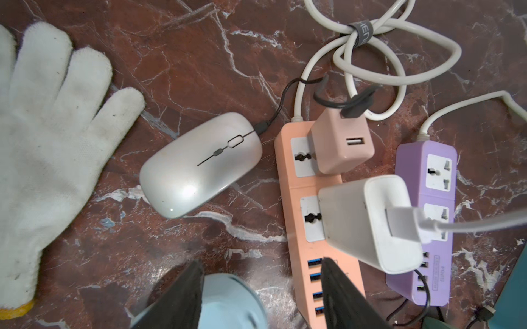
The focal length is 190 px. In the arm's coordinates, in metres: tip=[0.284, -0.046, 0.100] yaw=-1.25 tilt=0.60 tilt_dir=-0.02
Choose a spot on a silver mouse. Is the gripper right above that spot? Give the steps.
Silver mouse: at (205, 160)
Where the gripper would land: (241, 226)
Offset right in the image ≈ -0.033 m
Offset up in the image ≈ 0.058 m
Image right, in the arm's axes = (cos(yaw), sin(yaw)) = (cos(-1.25), sin(-1.25)) = (0.315, -0.949)
Image up, in the arm's axes = (-sin(yaw), cos(yaw)) = (0.949, 0.315)
Move = offset right · image right + offset up · image up = -0.033 · (0.315, -0.949) + 0.058 · (0.949, 0.315) = (0.045, 0.050) m
New position = tip + move = (0.284, -0.046) + (0.045, 0.050) = (0.329, 0.004) m
Distance to move = √(0.045² + 0.050²) = 0.067 m
Lined up (within 0.02 m)? 0.067 ≥ 0.02, so no
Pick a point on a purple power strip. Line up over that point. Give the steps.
Purple power strip: at (412, 168)
Where the gripper would land: (241, 226)
Offset right in the image ≈ 0.186 m
Offset up in the image ≈ 0.054 m
Image right, in the arm's axes = (cos(yaw), sin(yaw)) = (cos(-1.25), sin(-1.25)) = (0.315, -0.949)
Image up, in the arm's axes = (-sin(yaw), cos(yaw)) = (0.949, 0.315)
Move = offset right · image right + offset up · image up = 0.186 · (0.315, -0.949) + 0.054 · (0.949, 0.315) = (0.110, -0.160) m
New position = tip + move = (0.284, -0.046) + (0.110, -0.160) = (0.394, -0.206) m
Distance to move = √(0.110² + (-0.160)²) = 0.194 m
Lined up before moving (within 0.02 m)? 0.194 ≥ 0.02, so no
